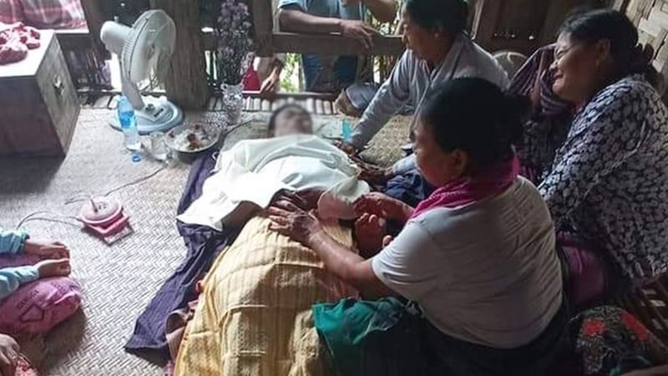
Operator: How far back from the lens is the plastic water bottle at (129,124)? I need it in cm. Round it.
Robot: 400 centimeters.
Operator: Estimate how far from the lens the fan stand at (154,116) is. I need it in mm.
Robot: 4056 millimeters.
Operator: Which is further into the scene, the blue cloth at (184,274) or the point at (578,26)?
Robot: The blue cloth at (184,274).
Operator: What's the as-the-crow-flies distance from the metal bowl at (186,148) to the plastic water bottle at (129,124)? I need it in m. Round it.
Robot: 0.35 meters.
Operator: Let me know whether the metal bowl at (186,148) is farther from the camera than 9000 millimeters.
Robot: No.
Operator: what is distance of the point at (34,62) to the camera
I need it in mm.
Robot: 3734 millimeters.
